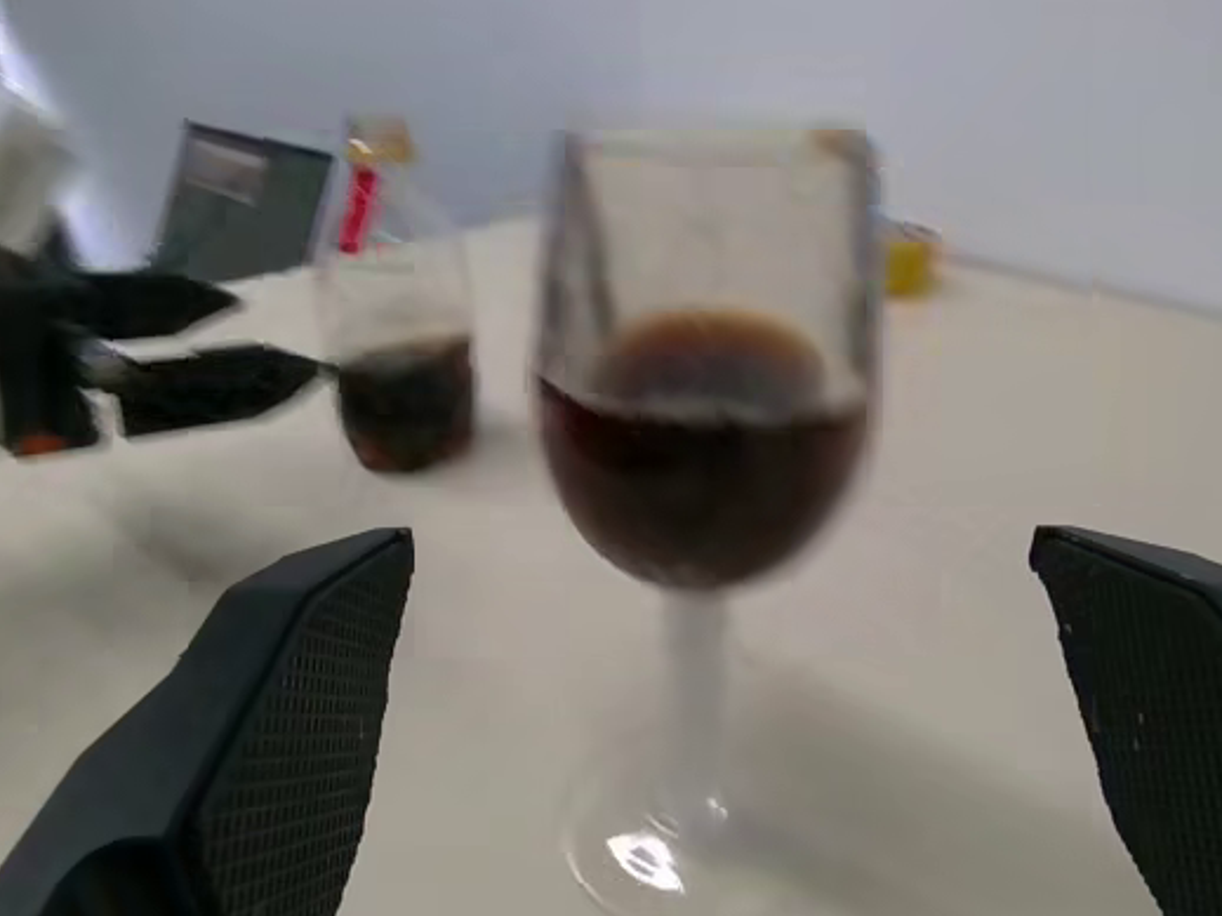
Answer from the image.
### Using the camera axes x right, y up, z backward, what are the x, y, z coordinates of the bottle in inches?
(-3.9, 2.6, -15.6)

### In inches, what is the displacement from the camera's optical center to the drink? Use the axes x right, y up, z backward.
(-3.8, 1.3, -16.2)

